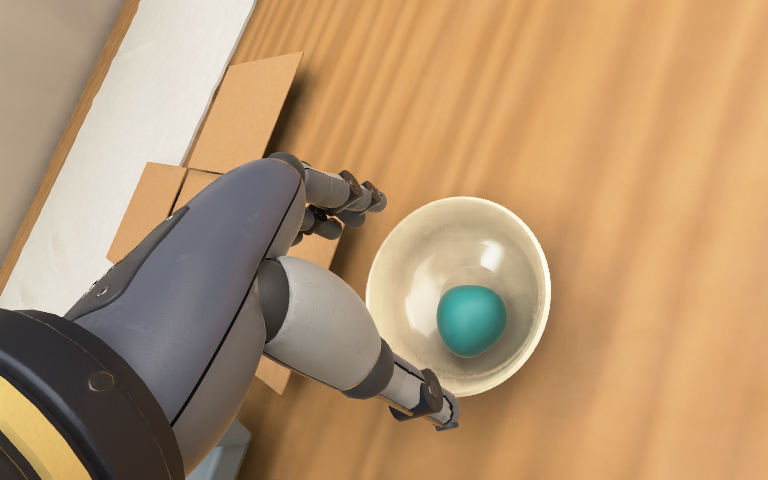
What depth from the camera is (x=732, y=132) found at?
18.9 cm

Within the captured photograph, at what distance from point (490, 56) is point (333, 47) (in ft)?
0.68

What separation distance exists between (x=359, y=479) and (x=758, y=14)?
0.36 meters

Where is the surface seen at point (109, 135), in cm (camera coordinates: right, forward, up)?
(-60.9, 82.8, 23.2)

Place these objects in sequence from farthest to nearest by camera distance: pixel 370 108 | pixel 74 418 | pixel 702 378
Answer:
1. pixel 370 108
2. pixel 702 378
3. pixel 74 418

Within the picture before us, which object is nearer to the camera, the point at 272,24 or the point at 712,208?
the point at 712,208

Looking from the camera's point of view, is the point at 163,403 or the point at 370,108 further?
the point at 370,108

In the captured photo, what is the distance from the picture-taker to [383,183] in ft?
1.04

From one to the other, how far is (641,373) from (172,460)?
0.20 meters

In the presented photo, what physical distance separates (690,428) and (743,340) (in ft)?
0.15

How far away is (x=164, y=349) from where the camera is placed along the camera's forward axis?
0.228 feet

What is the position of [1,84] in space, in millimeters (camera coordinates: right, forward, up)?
(-1051, 1025, 427)

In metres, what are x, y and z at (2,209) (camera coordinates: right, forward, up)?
(-1.097, 1.073, 0.088)

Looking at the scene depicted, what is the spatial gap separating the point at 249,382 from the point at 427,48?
0.33 metres

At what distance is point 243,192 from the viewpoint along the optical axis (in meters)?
0.11

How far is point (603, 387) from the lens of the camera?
0.19 m

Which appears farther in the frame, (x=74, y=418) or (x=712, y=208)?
(x=712, y=208)

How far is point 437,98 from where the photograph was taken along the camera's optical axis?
1.018 feet

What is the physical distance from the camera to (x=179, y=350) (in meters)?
0.07

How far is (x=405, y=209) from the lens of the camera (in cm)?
29.6

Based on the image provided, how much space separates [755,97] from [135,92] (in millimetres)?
987

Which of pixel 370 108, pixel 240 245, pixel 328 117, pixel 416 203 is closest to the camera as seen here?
pixel 240 245

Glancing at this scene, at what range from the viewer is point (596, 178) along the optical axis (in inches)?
8.68
